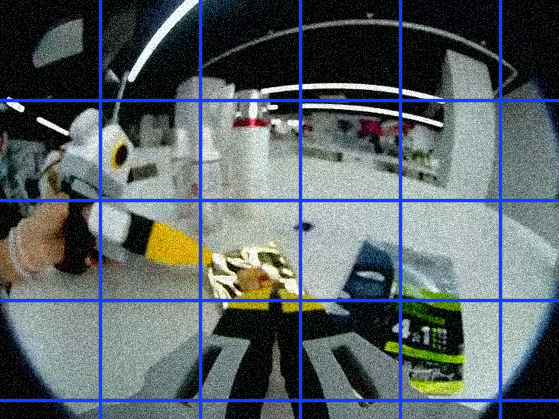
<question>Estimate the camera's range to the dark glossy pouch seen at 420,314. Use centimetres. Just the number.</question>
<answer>9.2</answer>
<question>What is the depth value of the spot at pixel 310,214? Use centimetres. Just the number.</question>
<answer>27.0</answer>
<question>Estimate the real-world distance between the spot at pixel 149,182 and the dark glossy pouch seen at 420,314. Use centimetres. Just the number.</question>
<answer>58.4</answer>
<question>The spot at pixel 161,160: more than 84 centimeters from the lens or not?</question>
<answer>yep</answer>
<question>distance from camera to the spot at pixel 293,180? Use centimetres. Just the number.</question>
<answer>46.0</answer>
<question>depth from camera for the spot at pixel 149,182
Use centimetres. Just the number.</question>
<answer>42.0</answer>
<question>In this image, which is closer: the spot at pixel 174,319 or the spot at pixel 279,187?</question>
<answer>spot at pixel 174,319</answer>
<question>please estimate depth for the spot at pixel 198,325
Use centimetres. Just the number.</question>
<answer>9.6</answer>
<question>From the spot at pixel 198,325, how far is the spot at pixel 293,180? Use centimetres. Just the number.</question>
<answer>40.3</answer>
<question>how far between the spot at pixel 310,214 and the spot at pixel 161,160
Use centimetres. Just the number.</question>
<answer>186.6</answer>
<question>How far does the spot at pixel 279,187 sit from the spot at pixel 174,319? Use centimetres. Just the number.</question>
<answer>33.2</answer>
